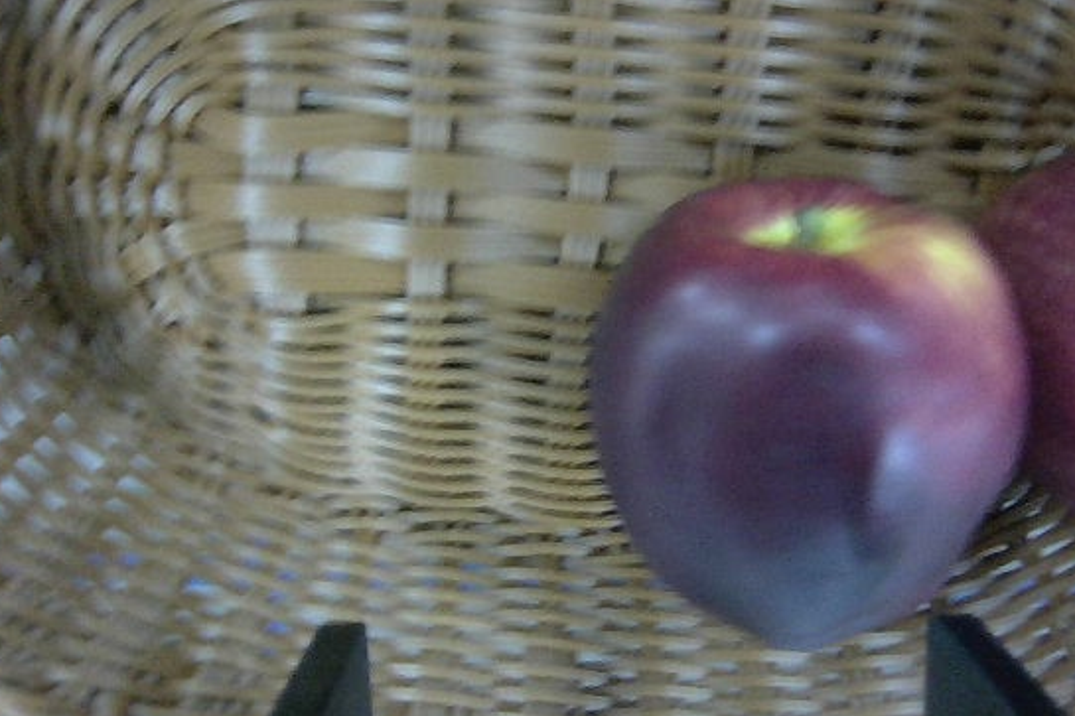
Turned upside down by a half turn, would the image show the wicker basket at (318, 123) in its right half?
Yes
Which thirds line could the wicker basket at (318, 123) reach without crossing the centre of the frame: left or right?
Left
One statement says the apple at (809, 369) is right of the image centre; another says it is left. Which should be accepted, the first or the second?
The first
